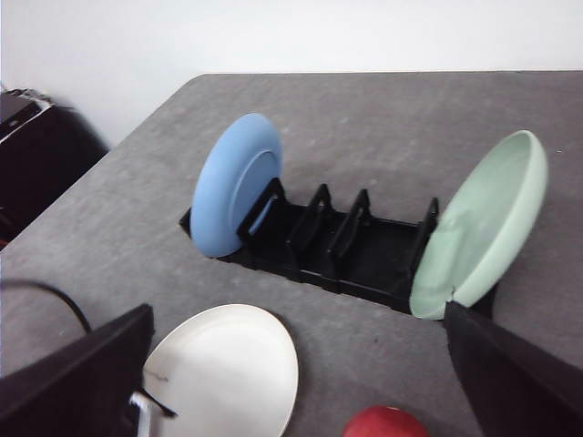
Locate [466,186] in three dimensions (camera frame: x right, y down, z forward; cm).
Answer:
(19.1, -3.6, 47.2)

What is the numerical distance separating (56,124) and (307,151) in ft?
4.475

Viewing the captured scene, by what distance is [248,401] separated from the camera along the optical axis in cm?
44.5

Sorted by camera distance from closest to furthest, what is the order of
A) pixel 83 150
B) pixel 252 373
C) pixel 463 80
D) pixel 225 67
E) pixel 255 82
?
pixel 252 373 → pixel 463 80 → pixel 255 82 → pixel 225 67 → pixel 83 150

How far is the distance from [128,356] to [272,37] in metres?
0.904

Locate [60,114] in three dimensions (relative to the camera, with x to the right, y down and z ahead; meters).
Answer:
(-0.948, -0.410, 1.645)

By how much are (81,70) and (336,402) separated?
144.7cm

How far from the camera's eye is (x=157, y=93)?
1290mm

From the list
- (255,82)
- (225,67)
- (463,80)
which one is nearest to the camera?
(463,80)

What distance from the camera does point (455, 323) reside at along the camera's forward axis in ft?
0.344

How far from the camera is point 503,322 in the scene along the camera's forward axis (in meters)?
0.420

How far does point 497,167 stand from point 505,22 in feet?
1.127

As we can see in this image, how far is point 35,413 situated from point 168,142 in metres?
0.894

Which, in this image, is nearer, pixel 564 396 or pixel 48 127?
pixel 564 396

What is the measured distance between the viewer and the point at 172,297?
0.589 m

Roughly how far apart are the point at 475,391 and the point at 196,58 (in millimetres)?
1122

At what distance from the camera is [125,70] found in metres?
1.283

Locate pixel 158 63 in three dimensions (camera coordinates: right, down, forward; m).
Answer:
(-0.400, -0.436, 1.172)

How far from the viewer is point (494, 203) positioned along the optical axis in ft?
1.416

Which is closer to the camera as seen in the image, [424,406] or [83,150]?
[424,406]

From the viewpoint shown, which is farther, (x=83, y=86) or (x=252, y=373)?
(x=83, y=86)

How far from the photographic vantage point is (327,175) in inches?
26.07

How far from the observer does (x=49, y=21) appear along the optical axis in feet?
4.220
